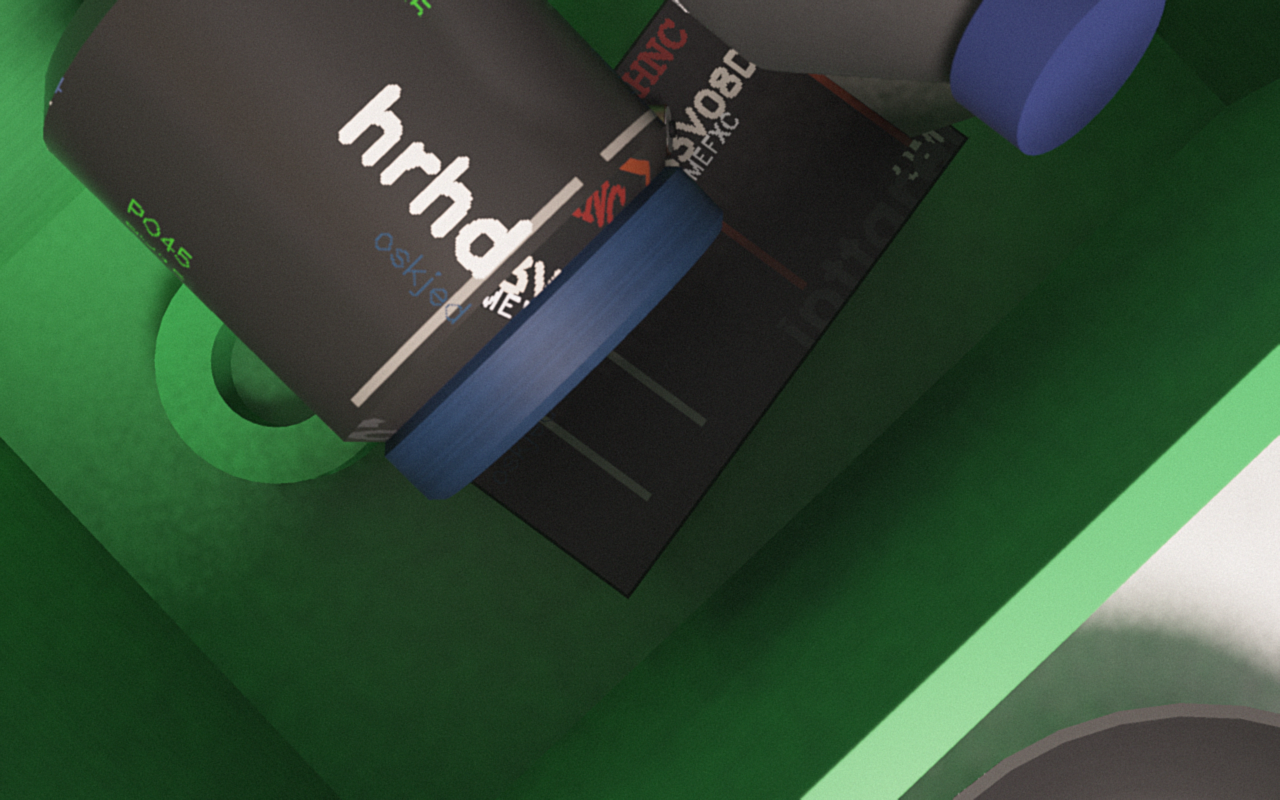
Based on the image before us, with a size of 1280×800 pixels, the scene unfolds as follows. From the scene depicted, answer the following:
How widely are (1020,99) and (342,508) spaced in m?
0.235

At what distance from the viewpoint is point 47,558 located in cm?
36.4

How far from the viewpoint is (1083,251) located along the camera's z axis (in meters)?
0.388

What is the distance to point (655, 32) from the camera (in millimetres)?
330

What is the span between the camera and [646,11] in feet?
1.323

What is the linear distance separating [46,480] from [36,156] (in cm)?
8.6

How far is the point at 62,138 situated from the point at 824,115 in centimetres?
15.1

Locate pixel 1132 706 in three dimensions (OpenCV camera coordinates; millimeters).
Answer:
(126, 78, 404)

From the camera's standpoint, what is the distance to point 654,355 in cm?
32.9

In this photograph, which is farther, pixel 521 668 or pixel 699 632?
pixel 521 668

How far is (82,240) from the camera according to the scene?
40.3 cm

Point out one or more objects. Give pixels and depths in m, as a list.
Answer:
- jar (386, 200): 0.246 m

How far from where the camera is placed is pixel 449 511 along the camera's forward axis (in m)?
0.402

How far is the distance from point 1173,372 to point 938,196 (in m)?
0.194

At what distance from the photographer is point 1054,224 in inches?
15.86

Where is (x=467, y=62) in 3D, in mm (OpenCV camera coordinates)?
(-27, -54, 251)

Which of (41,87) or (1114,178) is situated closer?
(41,87)

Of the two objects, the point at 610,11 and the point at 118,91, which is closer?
the point at 118,91
